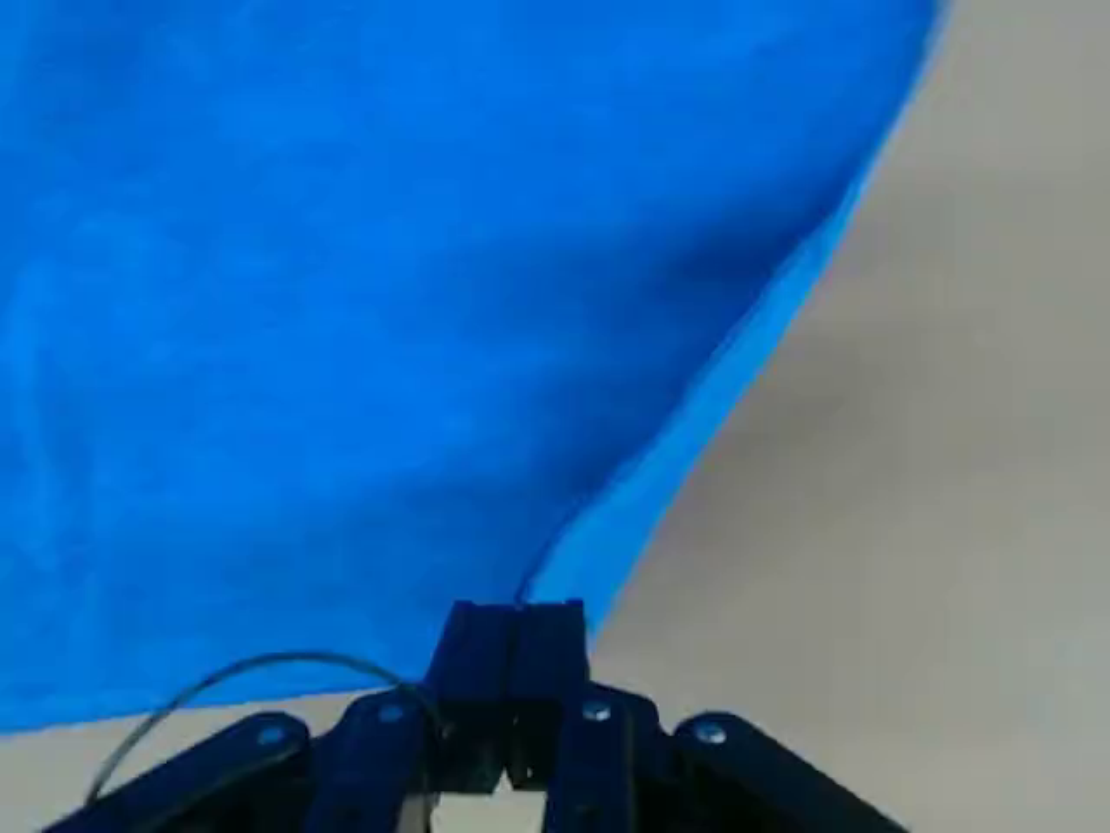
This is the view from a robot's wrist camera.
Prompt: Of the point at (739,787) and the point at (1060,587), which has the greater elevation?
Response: The point at (739,787)

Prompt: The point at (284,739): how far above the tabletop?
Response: 6.7 inches

